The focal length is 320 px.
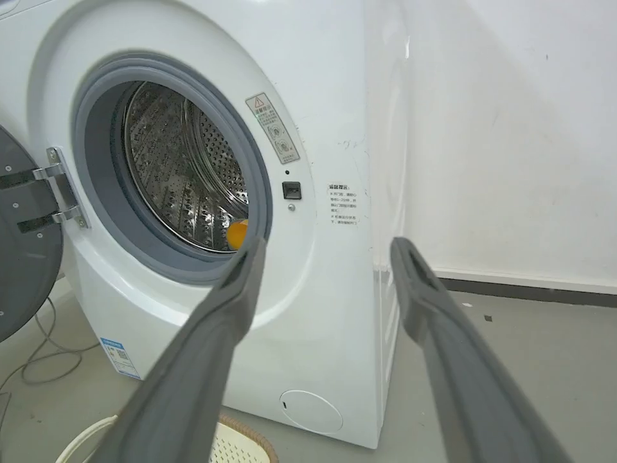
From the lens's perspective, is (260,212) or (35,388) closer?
(260,212)

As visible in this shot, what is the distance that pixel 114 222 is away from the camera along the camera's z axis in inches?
21.09

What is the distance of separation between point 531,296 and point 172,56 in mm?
970

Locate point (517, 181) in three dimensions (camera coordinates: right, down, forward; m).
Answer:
(0.497, -0.119, 0.727)

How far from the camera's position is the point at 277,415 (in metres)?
0.587

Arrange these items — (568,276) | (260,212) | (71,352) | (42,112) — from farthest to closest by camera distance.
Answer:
(71,352) > (568,276) > (42,112) > (260,212)

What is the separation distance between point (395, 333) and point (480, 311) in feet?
0.932

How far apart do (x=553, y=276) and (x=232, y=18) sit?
0.918 meters

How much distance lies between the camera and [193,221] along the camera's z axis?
68.8cm

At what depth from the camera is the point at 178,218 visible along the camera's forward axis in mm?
667

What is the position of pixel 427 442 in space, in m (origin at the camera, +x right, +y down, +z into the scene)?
(0.214, 0.379, 0.553)

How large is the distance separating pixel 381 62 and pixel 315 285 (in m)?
0.276

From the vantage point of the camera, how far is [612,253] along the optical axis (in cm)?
70.8

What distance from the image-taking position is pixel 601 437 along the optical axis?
506 mm

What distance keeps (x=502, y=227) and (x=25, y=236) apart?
987 mm

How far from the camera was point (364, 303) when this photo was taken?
1.289 feet

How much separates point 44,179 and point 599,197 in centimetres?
109.9

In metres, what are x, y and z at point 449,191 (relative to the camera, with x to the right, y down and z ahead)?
(0.362, -0.103, 0.795)

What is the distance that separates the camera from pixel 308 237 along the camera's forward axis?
0.400m

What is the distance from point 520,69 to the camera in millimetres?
632

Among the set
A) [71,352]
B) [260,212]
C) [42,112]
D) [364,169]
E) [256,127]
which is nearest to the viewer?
[364,169]

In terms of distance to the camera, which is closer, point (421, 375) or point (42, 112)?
point (42, 112)
